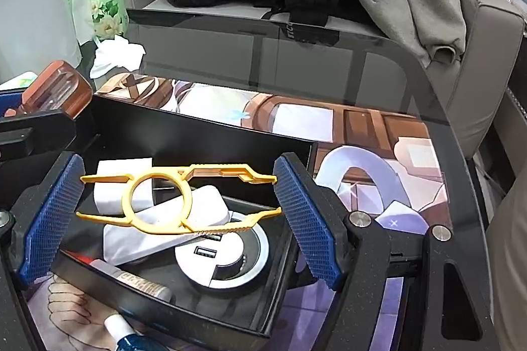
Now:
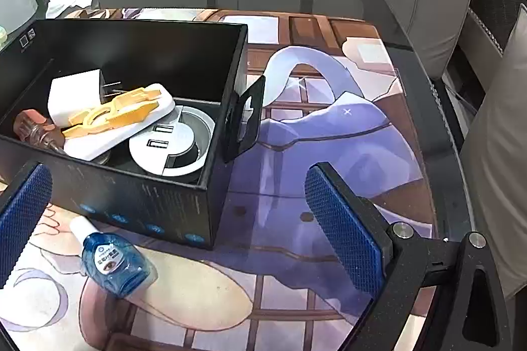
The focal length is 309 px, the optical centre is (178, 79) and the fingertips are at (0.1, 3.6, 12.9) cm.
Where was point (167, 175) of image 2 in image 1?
[214, 289]
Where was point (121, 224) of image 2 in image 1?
[161, 329]
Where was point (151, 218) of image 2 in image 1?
[195, 335]
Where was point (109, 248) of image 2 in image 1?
out of view
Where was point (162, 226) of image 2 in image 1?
[206, 342]
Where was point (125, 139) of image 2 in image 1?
[172, 247]
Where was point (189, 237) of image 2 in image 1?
out of view
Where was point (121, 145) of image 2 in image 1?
[167, 251]
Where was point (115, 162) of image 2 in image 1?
[159, 262]
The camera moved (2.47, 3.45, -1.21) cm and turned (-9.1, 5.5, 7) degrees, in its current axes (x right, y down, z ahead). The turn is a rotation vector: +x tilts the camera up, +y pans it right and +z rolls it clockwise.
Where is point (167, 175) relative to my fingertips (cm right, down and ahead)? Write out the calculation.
Match in image 1: (214, 289)
Lens distortion: too large to triangulate
Depth ≈ 17.6 cm
Right of the camera ≈ -0.7 cm
Down from the camera ≈ 5.6 cm
Offset = (right, down, depth) - fingertips = (-0.7, 5.6, 17.6) - (0.1, 3.6, 12.9) = (-0.8, 2.0, 4.7) cm
Between the fingers? no
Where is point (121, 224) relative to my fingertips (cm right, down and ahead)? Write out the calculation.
Match in image 1: (161, 329)
Lens distortion: too large to triangulate
Depth ≈ 16.3 cm
Right of the camera ≈ -3.3 cm
Down from the camera ≈ 8.4 cm
Offset = (right, down, depth) - fingertips = (-3.3, 8.4, 16.3) - (0.1, 3.6, 12.9) = (-3.4, 4.8, 3.4) cm
Between the fingers? no
